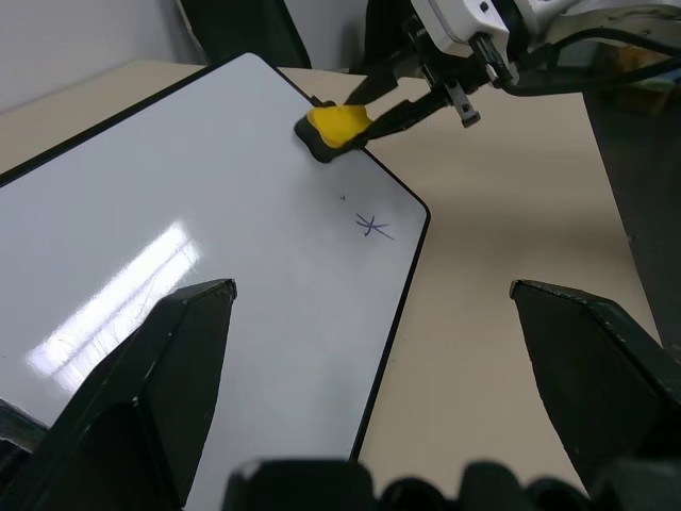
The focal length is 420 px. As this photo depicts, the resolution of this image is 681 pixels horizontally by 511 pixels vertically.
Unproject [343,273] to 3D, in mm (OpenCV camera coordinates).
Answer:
(1, 9, 262)

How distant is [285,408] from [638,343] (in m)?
0.16

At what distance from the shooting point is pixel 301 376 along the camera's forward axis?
21.0cm

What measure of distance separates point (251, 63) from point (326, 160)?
9.5 centimetres

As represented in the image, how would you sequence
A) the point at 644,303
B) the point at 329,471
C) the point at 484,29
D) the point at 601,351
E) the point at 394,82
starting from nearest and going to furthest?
1. the point at 329,471
2. the point at 601,351
3. the point at 484,29
4. the point at 644,303
5. the point at 394,82

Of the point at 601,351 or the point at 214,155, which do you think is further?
the point at 214,155

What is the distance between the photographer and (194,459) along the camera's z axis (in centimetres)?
7.4

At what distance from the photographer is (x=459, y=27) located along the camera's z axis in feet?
0.72

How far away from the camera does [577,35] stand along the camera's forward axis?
25.4 centimetres

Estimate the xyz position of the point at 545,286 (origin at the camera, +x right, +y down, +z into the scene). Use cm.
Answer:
(4.5, 0.6, 9.2)

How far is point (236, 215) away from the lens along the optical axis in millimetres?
233

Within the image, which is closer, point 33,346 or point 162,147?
point 33,346

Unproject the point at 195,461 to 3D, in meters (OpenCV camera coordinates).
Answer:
(-0.026, 0.037, 0.075)

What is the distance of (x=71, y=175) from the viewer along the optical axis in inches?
7.29

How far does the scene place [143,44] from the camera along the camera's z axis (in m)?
0.84

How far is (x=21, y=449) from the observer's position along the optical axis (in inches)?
5.00

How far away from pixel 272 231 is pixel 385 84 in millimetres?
158

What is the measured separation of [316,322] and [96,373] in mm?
172

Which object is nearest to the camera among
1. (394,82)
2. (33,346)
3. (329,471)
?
(329,471)

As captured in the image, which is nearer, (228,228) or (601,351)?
(601,351)

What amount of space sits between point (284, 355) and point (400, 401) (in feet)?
0.24

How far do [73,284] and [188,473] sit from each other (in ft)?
0.41

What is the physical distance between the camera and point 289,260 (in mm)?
242
